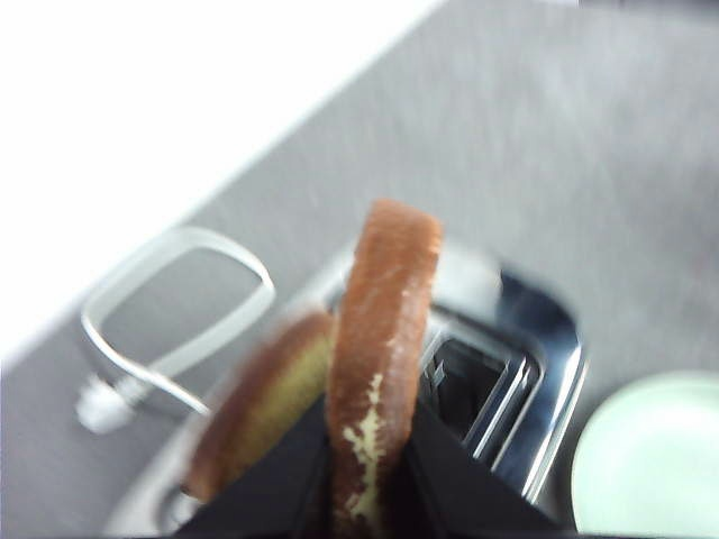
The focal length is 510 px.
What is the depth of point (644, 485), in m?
0.374
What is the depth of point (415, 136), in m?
0.682
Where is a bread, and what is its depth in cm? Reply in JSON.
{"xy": [373, 378], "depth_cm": 7.9}
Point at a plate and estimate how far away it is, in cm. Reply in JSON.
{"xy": [645, 468], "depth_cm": 38.1}
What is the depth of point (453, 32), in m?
0.831
